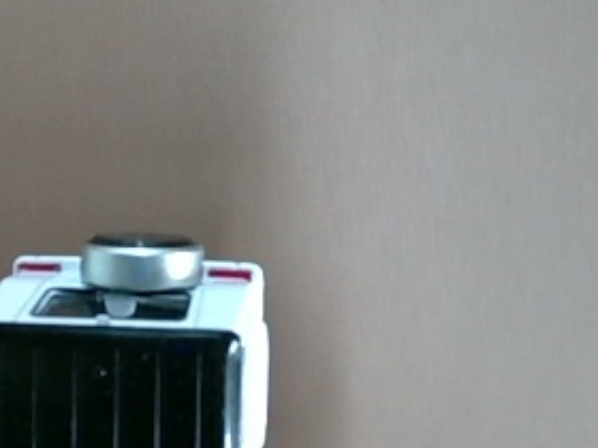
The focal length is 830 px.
Looking at this photo, what's the depth of the spot at column 109, row 340? Tell me briefly.
0.116 m or so.
Find the real distance, not the image one, between the spot at column 285, row 304 and the spot at column 146, row 408. Tell me briefly.
Somewhere around 0.078 m.
Find the distance between the spot at column 421, row 417 and the camera. Tell me briefly.
I'd estimate 0.196 m.
